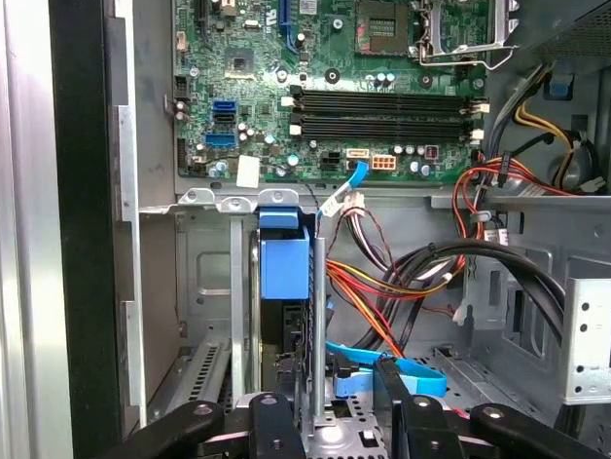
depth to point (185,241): 31.3 cm
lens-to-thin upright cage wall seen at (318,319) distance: 17.9 cm
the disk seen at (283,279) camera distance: 16.7 cm
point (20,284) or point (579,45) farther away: Point (20,284)
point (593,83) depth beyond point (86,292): 18.0 cm
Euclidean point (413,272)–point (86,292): 20.9 cm
